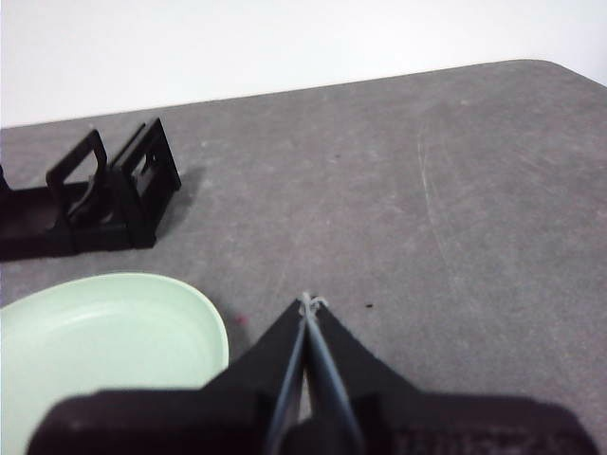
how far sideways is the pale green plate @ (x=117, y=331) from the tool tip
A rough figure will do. Left 13 cm.
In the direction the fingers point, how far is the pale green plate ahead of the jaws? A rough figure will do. About 14 cm.
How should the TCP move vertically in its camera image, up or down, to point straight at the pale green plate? Down.
